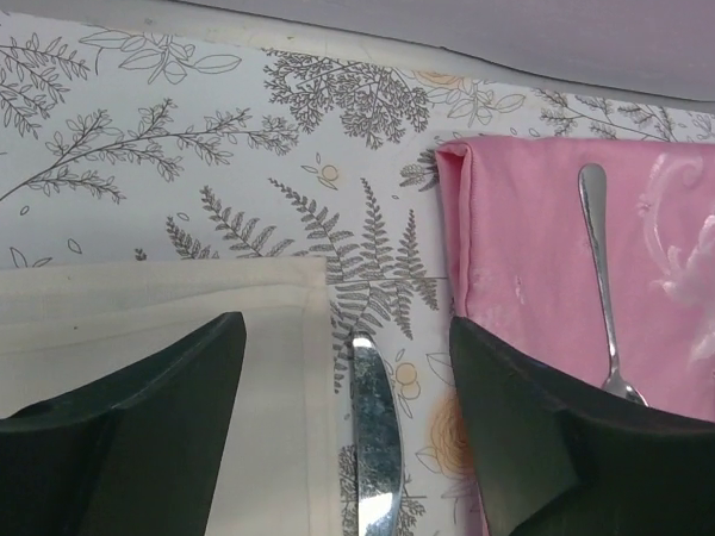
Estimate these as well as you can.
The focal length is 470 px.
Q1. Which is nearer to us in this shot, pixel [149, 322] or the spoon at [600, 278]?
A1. Pixel [149, 322]

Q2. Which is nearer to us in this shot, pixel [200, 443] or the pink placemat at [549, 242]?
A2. Pixel [200, 443]

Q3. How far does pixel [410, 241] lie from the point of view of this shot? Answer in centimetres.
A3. 22.5 cm

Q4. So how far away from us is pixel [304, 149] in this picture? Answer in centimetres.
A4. 21.3 cm

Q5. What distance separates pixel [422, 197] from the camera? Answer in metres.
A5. 0.229 m

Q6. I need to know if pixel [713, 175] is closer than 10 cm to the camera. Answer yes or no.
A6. No

